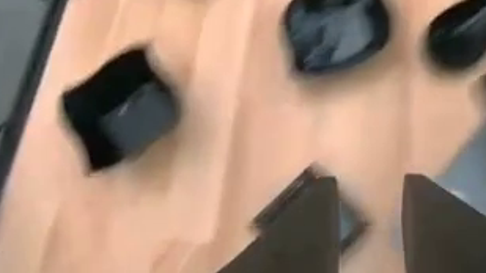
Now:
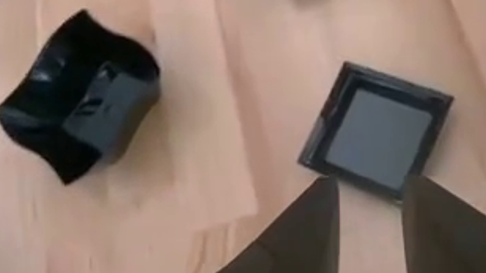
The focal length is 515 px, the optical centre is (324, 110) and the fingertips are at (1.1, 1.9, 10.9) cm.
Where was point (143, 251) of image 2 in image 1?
[126, 239]
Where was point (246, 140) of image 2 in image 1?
[224, 187]
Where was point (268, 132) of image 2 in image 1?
[242, 189]
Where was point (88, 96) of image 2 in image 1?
[127, 105]
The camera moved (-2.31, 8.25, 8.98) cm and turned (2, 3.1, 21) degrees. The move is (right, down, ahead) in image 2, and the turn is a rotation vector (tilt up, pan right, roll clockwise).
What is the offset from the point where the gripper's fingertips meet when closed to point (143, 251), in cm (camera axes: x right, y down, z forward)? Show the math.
In image 1: (126, 239)
Lens distortion: small
Without the rotation = (126, 239) rotated by (-2, -3.1, -21) degrees = (157, 331)
Disparity in y = 331 − 251 = 80 px
Pixels from centre = 331 − 110 = 221 px
Depth = (focal length × move down − pixels from centre × move ahead) ÷ disparity = (515 × 8.25 − 221 × 8.98) ÷ 80 = (4248.75 − 1984.58) ÷ 80 = 2264.17 ÷ 80 = 28.3 cm
Right of the camera = (x − centre x) × depth ÷ focal length = (143 − 324) × 28.3 ÷ 515 = -9.9 cm
Down from the camera = (y − centre y) × depth ÷ focal length = (251 − 110) × 28.3 ÷ 515 = 7.7 cm
From the fingertips = (right, down, depth) − fingertips = (-9.9, 7.7, 28.3) − (1.1, 1.9, 10.9) = (-11.0, 5.8, 17.4) cm
Between the fingers? no
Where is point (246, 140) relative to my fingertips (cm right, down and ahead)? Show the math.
In image 1: (224, 187)
Lens distortion: small
Without the rotation = (224, 187) rotated by (-2, -3.1, -21) degrees = (233, 242)
Disparity in y = 242 − 140 = 102 px
Pixels from centre = 242 − 110 = 132 px
Depth = (focal length × move down − pixels from centre × move ahead) ÷ disparity = (515 × 8.25 − 132 × 8.98) ÷ 102 = (4248.75 − 1185.36) ÷ 102 = 3063.39 ÷ 102 = 30.0 cm
Right of the camera = (x − centre x) × depth ÷ focal length = (246 − 324) × 30.0 ÷ 515 = -4.5 cm
Down from the camera = (y − centre y) × depth ÷ focal length = (140 − 110) × 30.0 ÷ 515 = 1.7 cm
From the fingertips = (right, down, depth) − fingertips = (-4.5, 1.7, 30.0) − (1.1, 1.9, 10.9) = (-5.6, -0.2, 19.1) cm
Between the fingers? no
